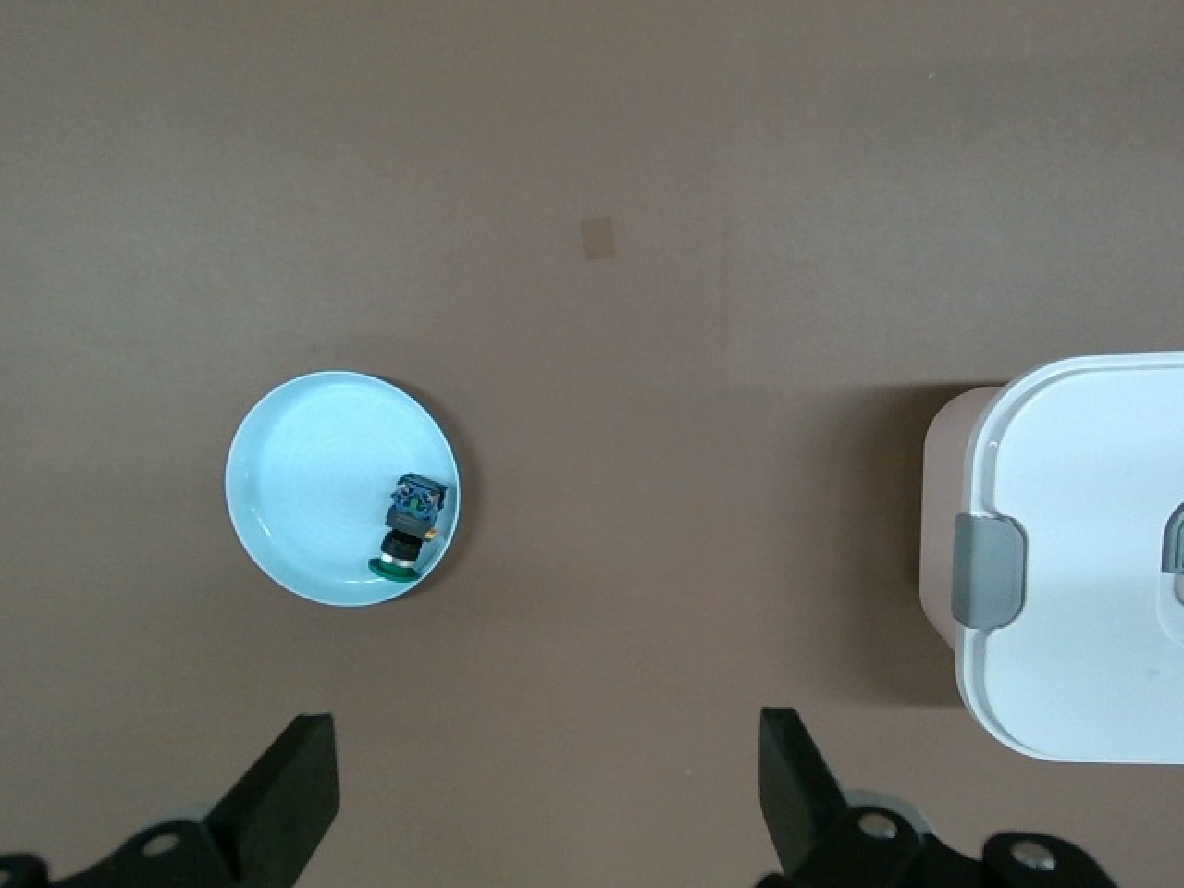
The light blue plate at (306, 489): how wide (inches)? That'd be about 7.3 inches.
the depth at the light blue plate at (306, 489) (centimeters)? Depth: 57.0 centimeters.
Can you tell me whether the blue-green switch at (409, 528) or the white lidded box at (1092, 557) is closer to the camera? the white lidded box
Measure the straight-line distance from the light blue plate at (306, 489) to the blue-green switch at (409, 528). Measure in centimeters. ~9.9 centimeters
